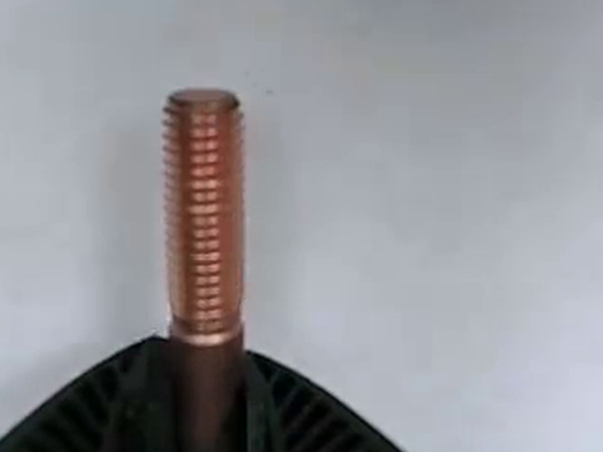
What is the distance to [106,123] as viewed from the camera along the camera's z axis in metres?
0.118

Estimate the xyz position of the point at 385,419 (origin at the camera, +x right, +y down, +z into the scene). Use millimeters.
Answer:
(15, 35, 155)

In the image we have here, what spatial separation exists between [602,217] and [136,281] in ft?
0.265

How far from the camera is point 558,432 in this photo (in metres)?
0.169

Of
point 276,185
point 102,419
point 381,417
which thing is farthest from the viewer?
point 381,417

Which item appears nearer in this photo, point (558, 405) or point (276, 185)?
point (276, 185)

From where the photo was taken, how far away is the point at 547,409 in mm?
166

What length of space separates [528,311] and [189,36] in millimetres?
79

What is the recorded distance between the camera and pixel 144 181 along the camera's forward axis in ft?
0.404

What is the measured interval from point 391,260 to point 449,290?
0.013 metres

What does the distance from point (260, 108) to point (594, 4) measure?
5.4 centimetres

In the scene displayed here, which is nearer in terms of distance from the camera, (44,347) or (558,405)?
(44,347)

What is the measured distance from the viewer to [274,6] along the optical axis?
0.119 m

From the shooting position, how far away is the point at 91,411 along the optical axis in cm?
11.1

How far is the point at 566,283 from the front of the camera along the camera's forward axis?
0.155 metres

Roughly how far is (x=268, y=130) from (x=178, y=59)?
0.017 m

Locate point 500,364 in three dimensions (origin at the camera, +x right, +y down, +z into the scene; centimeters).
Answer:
(3.6, 2.5, 15.7)

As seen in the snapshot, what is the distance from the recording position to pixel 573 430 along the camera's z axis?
0.170 m

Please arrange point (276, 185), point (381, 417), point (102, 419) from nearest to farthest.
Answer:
point (102, 419) → point (276, 185) → point (381, 417)

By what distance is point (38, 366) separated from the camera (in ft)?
0.424

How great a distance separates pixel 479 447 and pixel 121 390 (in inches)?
3.16

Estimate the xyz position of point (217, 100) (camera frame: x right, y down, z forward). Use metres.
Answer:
(-0.010, -0.016, 0.106)
